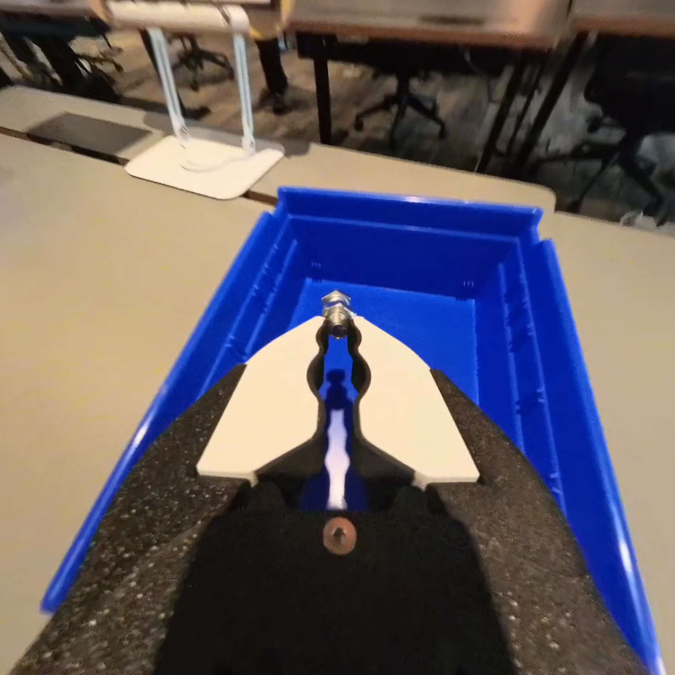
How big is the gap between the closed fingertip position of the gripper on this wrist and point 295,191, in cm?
15.5

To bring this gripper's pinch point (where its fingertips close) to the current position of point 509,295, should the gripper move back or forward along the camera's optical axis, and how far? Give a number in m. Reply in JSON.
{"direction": "forward", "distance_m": 0.083}

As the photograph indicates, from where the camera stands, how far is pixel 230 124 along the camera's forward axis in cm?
224.8

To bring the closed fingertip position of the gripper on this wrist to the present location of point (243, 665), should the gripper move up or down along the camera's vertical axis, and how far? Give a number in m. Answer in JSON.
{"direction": "down", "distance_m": 0.053}

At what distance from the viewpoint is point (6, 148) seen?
0.527m

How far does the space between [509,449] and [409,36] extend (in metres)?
1.606

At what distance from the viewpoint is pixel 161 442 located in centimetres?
6.8

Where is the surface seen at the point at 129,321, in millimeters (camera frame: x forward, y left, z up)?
(305, 224, 17)

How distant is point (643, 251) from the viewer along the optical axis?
1.119 ft

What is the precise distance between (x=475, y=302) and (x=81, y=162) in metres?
0.669

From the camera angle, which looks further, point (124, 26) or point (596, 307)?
point (124, 26)

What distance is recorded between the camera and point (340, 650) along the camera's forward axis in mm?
37

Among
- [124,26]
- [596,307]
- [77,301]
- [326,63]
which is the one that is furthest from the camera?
[326,63]

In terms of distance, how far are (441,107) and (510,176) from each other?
112.2cm

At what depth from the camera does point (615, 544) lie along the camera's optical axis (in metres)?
0.111

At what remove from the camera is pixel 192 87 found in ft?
8.873

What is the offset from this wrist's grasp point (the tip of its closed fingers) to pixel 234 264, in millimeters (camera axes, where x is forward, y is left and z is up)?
(55, 72, 40)

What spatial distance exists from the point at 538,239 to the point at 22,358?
1.584 ft

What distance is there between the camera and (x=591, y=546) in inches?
4.69

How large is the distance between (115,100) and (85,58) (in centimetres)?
62.8

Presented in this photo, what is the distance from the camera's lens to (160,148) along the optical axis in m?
0.494

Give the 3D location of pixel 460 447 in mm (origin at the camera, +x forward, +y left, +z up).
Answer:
(68, -29, -26)

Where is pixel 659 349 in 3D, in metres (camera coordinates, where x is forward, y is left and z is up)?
(0.269, -0.306, -0.012)

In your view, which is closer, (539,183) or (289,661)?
(289,661)

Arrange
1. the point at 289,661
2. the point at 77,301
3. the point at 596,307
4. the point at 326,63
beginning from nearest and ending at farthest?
the point at 289,661 → the point at 596,307 → the point at 77,301 → the point at 326,63

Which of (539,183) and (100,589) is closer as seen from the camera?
(100,589)

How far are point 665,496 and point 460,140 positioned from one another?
240.9 centimetres
